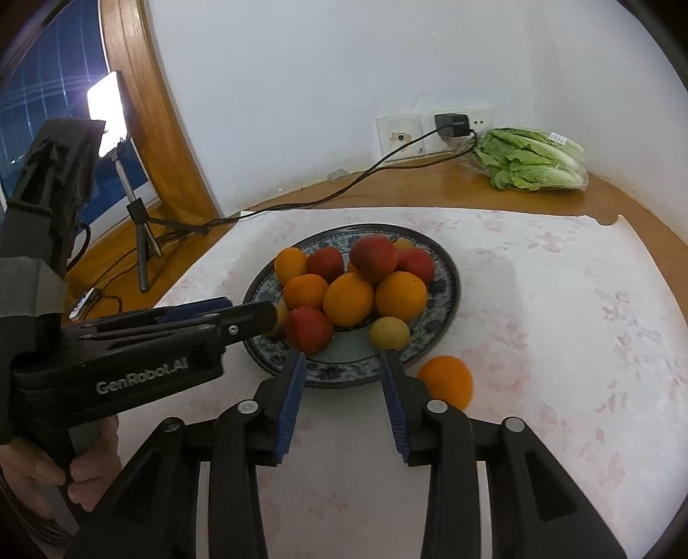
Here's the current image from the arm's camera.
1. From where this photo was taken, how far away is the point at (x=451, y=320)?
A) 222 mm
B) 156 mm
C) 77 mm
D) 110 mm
B) 156 mm
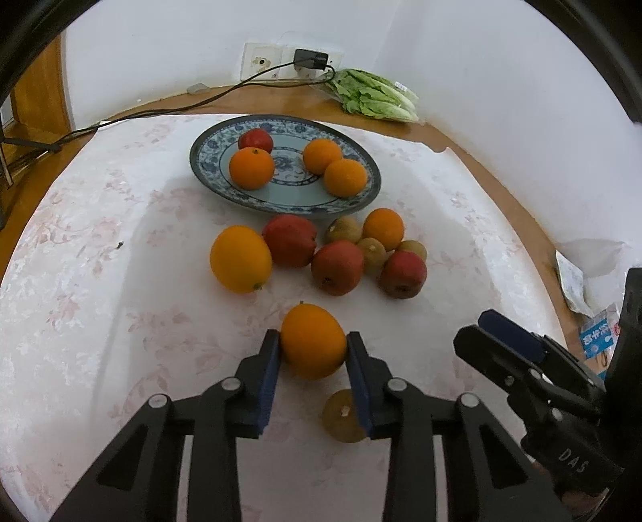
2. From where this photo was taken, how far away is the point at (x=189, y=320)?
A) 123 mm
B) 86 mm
A) 123 mm
